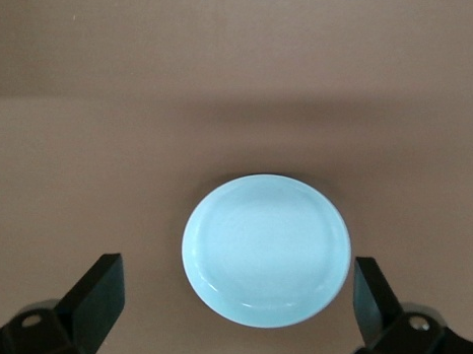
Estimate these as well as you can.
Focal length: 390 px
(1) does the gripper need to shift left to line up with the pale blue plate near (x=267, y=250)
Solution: No.
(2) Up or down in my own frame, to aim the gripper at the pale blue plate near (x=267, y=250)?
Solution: Down.
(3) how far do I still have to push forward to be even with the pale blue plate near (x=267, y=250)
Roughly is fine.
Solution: 274 mm.
